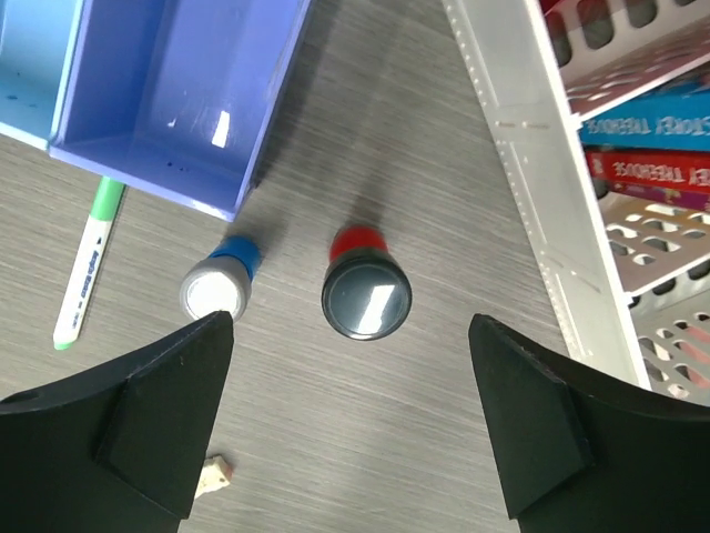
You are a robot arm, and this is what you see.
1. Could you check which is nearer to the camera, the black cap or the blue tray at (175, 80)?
It's the black cap.
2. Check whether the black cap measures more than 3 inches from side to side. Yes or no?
No
